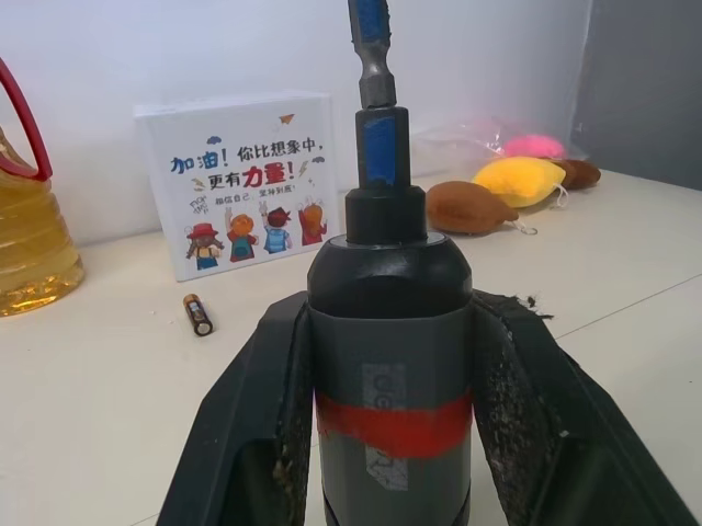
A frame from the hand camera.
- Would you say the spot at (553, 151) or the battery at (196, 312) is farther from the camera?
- The spot at (553, 151) is the farther one.
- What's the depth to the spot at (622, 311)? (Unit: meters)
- Somewhere near 0.317 m.
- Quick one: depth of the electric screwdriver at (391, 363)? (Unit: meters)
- I'd say 0.079 m.
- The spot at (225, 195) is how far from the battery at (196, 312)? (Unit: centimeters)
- Best guess: 11.5 cm.
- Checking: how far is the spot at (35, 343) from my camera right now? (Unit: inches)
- Estimated at 12.9 in.
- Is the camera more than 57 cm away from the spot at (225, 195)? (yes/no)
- No
